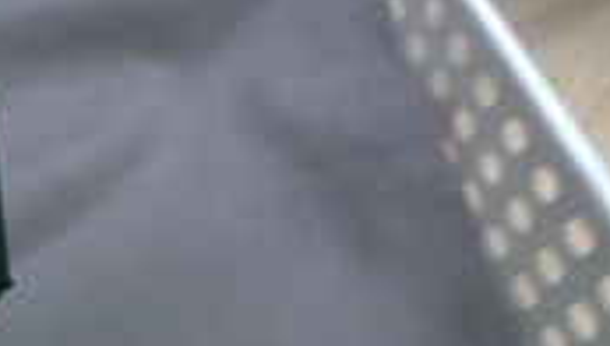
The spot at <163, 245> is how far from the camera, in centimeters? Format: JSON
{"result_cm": 24.5}

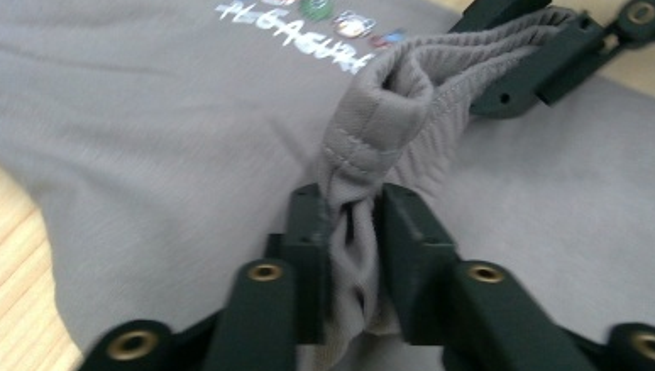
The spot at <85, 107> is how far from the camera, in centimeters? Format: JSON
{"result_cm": 17.3}

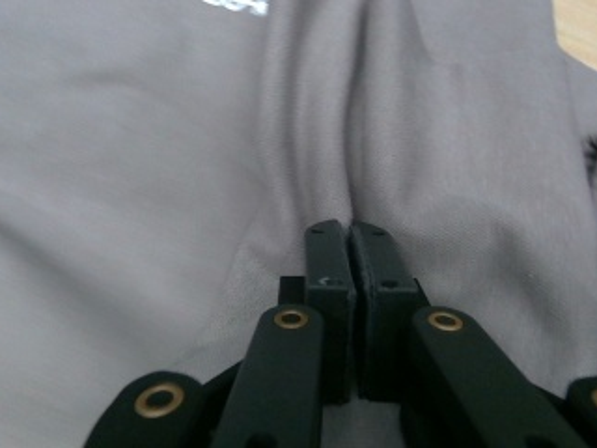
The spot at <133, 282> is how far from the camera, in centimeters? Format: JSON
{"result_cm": 10.0}

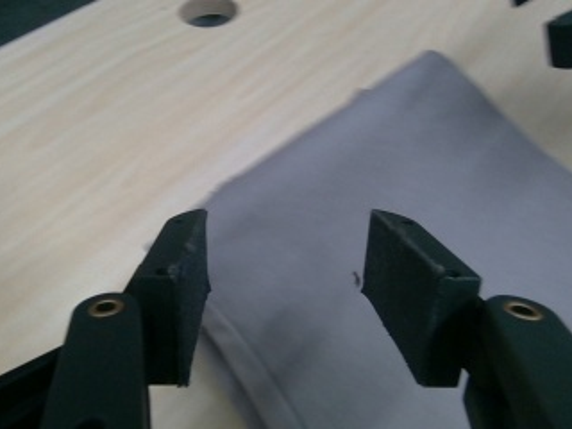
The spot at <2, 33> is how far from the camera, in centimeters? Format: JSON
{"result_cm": 140.4}

